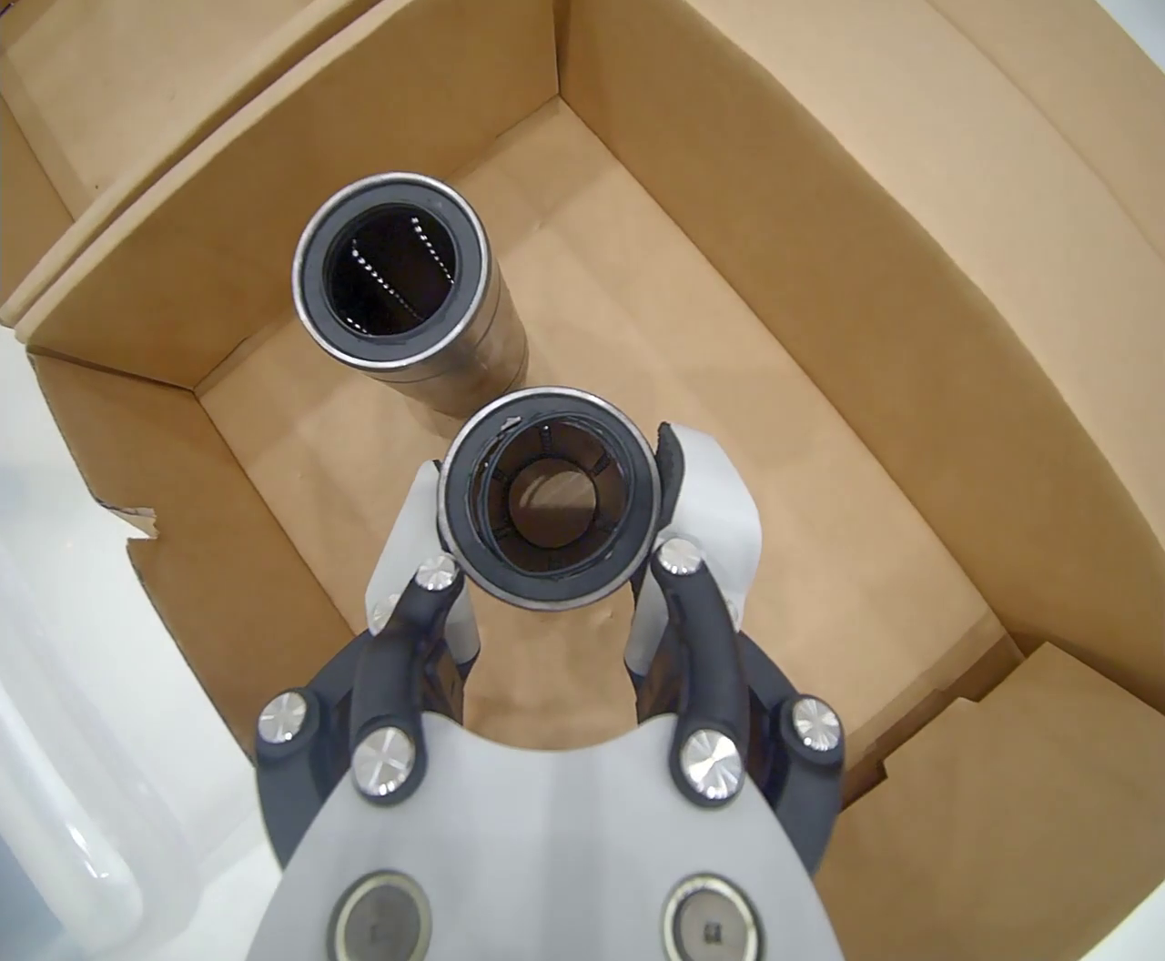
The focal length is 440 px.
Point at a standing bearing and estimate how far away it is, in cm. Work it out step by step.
Position in the image: (391, 356)
Endpoints: (323, 349), (492, 252)
Size in pixels = √((492 - 323)² + (349 - 252)²) = 195 px
True size ≈ 4.7 cm
Distance = focal length × true size / size in pixels = 440 × 4.7 / 195 = 10.6 cm
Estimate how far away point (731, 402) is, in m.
0.17
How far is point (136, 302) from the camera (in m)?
0.14
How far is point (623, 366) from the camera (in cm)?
17.2
